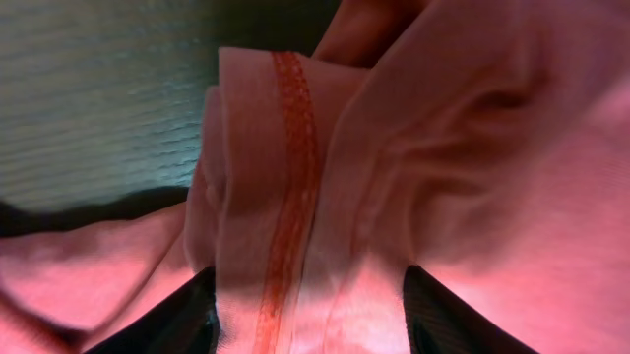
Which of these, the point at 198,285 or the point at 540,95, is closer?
the point at 198,285

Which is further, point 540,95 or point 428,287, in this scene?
point 540,95

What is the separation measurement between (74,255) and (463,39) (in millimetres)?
141

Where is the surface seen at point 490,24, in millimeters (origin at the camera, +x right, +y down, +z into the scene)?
(52, -44, 92)

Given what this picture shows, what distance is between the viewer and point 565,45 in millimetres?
97

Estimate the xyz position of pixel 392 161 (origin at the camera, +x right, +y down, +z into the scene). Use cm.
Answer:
(2.4, -0.4, 9.6)

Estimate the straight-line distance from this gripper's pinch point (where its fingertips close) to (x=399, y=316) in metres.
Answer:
0.033

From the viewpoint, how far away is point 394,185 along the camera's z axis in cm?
9.8

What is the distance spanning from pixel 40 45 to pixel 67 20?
0.49 inches

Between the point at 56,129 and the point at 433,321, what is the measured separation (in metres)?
0.130

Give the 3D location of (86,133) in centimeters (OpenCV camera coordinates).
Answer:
(-7.8, -1.5, 10.9)

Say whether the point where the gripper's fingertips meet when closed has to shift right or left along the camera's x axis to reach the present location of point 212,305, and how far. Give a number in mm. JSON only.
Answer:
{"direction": "left", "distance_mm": 25}

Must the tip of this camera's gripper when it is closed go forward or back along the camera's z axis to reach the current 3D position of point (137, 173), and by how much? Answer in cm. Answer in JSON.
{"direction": "forward", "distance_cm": 2.0}

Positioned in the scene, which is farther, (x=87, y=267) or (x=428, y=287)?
(x=87, y=267)

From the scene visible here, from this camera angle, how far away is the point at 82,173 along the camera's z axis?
114 mm

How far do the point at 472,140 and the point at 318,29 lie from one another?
0.061 m

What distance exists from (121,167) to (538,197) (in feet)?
0.487

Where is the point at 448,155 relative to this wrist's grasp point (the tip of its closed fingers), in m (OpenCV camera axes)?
(0.044, -0.041, 0.008)

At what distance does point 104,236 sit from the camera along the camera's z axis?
0.108 metres

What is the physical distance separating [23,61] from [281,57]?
86 millimetres

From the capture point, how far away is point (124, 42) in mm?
99

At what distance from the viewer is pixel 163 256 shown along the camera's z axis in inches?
4.28

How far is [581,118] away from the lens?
0.342 ft

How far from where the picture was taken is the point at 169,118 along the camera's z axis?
0.108 meters

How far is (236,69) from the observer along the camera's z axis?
8.0 centimetres
